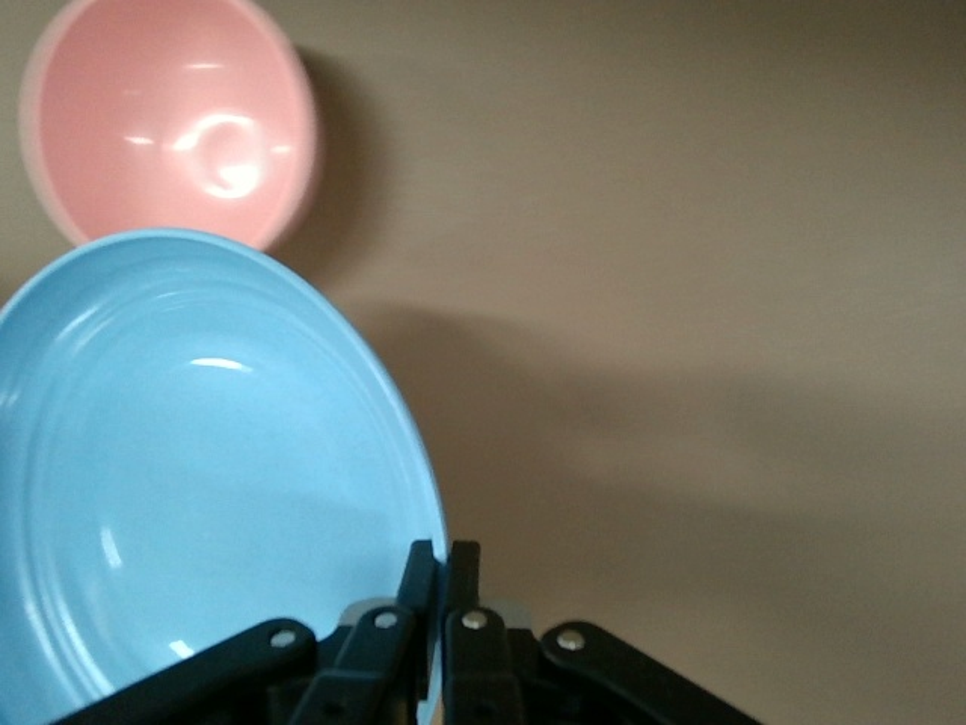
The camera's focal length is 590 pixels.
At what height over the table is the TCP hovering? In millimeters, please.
156 mm
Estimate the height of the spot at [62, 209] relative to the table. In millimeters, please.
51 mm
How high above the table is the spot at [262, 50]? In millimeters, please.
30 mm
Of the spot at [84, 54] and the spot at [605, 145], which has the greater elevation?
the spot at [84, 54]
